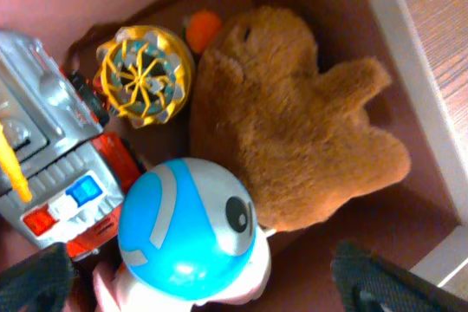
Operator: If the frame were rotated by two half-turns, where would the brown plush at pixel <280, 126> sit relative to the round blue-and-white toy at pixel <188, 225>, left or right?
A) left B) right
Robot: B
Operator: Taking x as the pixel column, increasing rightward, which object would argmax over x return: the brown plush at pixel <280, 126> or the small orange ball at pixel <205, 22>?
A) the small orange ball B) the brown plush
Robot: B
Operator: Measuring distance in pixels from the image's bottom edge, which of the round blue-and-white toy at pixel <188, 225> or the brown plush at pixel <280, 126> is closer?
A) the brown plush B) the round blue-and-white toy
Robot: B
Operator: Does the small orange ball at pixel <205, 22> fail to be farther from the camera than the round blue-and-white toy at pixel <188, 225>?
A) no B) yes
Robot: A
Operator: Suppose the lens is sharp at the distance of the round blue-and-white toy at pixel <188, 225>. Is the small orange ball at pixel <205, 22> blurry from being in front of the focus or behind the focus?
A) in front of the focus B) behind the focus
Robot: B
